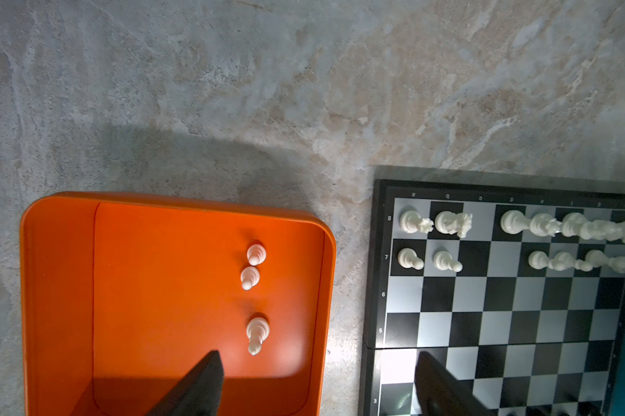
With the gripper held still, toward which side of the image should the white pawn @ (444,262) be moved to come in line with it? left
Does the white pawn need to move down or up in the image so that it reaches the black-and-grey checkered chessboard @ (522,329)? down
quick one: does the black-and-grey checkered chessboard @ (522,329) move right or left to get to the orange tray @ (136,299)? left
